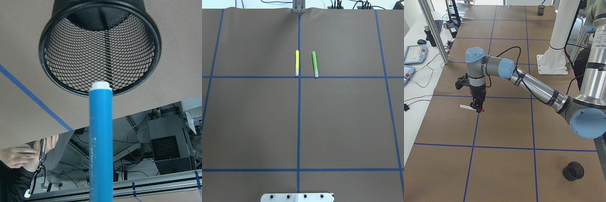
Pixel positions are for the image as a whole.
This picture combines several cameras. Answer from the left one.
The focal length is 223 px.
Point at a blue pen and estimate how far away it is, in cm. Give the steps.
Pixel: (101, 154)
Endpoints: (89, 157), (112, 157)
Apparent span = 112 − 89 = 23 px
True span ≈ 1.4 cm
Depth = focal length × true span ÷ apparent span = 223 × 1.4 ÷ 23 = 13.6 cm
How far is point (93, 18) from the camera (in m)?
0.246
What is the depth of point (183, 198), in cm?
94.7
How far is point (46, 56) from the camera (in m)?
0.177
